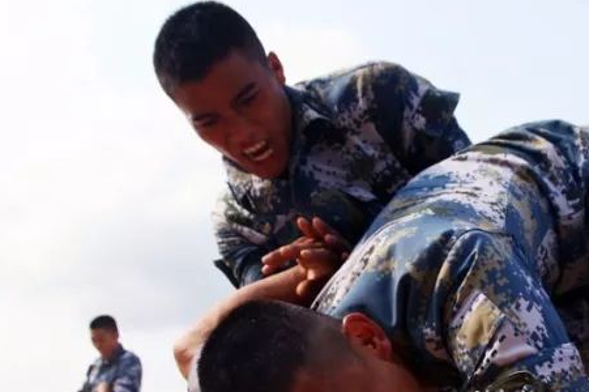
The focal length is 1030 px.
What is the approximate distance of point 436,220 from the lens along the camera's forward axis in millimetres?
2210

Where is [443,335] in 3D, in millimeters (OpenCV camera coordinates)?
(310, 290, 2113)

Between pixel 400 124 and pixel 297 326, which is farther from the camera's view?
pixel 400 124

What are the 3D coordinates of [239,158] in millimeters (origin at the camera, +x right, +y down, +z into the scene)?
(-167, -115, 3310)

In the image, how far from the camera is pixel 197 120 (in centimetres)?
328

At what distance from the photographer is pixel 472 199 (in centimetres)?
235

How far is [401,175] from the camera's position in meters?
3.35

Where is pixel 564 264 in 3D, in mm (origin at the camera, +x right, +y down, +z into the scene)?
(725, 183, 2690)

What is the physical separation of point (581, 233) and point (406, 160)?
2.75ft

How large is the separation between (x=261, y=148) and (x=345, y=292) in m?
1.08

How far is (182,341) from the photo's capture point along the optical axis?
9.74 feet

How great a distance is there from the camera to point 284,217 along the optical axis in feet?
11.3

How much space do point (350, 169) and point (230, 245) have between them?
58 cm

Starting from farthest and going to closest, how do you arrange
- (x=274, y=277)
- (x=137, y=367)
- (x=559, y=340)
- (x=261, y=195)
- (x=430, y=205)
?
(x=137, y=367)
(x=261, y=195)
(x=274, y=277)
(x=430, y=205)
(x=559, y=340)

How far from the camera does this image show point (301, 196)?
10.9ft

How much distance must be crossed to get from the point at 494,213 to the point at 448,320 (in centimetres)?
33

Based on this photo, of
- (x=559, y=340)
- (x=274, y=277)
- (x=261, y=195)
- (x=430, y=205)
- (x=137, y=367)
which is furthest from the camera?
(x=137, y=367)

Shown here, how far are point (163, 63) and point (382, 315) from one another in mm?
1415

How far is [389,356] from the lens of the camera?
212 cm

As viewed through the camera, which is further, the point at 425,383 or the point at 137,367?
the point at 137,367

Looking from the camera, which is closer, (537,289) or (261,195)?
(537,289)

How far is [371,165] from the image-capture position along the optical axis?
3.33 metres

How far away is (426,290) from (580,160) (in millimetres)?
870
